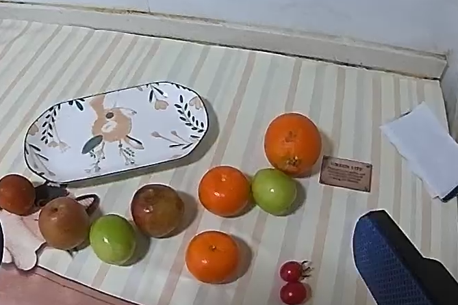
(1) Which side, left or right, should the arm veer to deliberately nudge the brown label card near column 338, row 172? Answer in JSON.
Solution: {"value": "right"}
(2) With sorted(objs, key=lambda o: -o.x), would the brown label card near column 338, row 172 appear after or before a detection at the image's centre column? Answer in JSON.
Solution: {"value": "before"}
